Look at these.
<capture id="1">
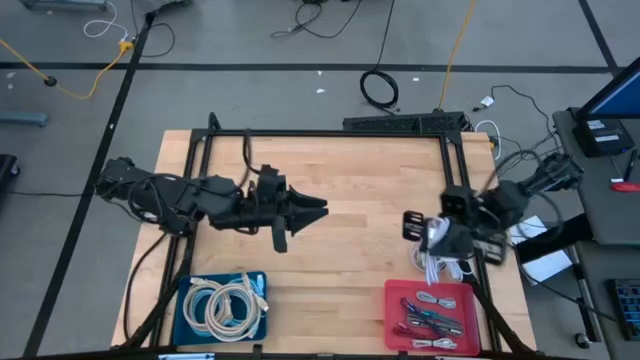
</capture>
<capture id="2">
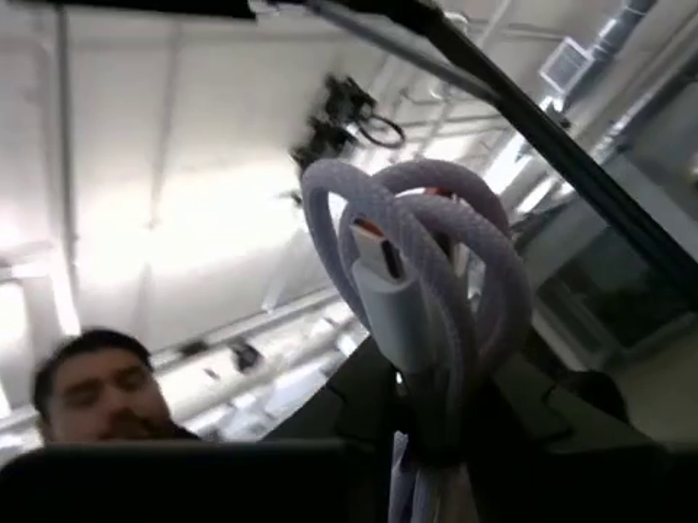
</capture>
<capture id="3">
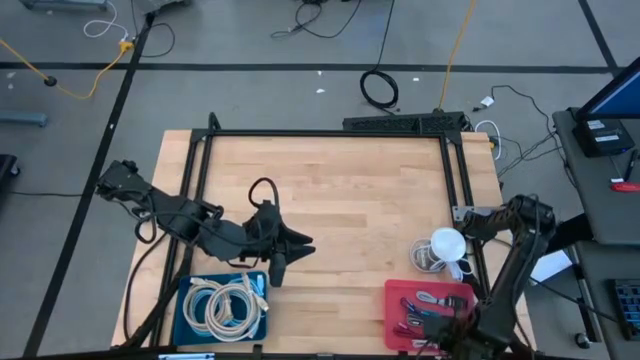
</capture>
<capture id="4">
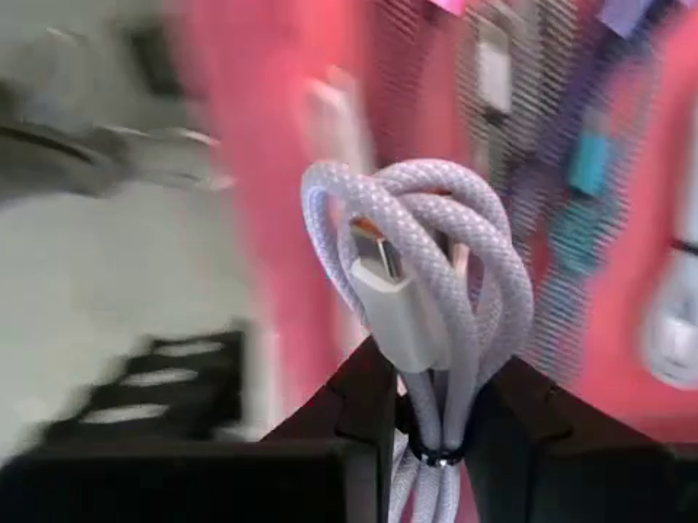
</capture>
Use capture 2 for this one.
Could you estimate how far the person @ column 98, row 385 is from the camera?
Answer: 2.2 ft
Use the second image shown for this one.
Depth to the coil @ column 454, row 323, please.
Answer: 0.2 ft
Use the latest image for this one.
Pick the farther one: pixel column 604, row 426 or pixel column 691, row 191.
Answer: Pixel column 691, row 191
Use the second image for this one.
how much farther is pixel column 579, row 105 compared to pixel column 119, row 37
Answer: 6.6 ft
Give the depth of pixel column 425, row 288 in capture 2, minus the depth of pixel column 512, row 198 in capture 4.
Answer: -0.3 ft
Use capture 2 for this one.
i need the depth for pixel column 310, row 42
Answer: 7.9 ft
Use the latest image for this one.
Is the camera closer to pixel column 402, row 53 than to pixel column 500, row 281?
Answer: No
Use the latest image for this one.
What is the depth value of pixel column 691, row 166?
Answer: 0.5 ft
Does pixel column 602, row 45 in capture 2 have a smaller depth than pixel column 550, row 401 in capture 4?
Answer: No
